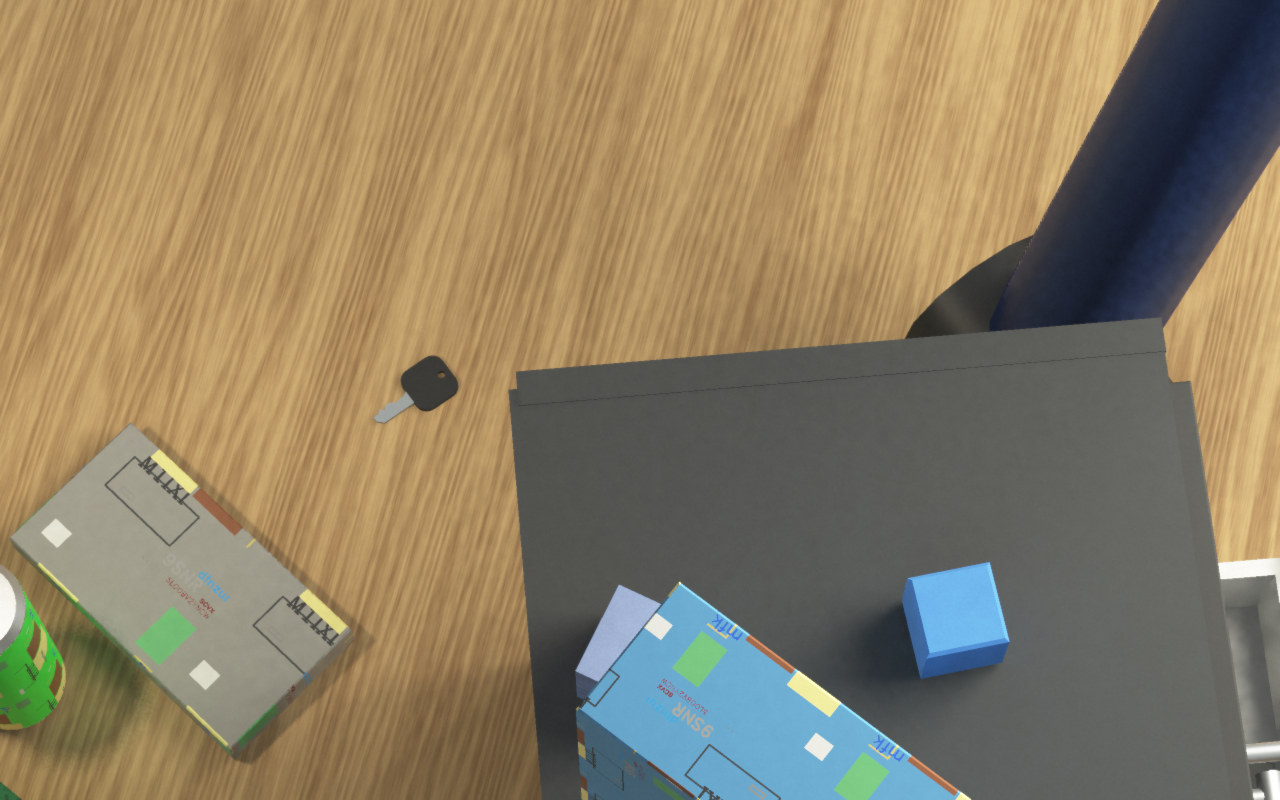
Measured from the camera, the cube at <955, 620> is 1.3 meters away.
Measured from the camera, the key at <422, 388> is 1.9 meters away.
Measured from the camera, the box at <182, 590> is 1.8 meters away.
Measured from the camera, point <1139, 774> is 1.4 meters away.
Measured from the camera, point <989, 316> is 1.7 meters away.
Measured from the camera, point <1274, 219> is 1.9 meters away.
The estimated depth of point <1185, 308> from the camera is 1.9 meters.
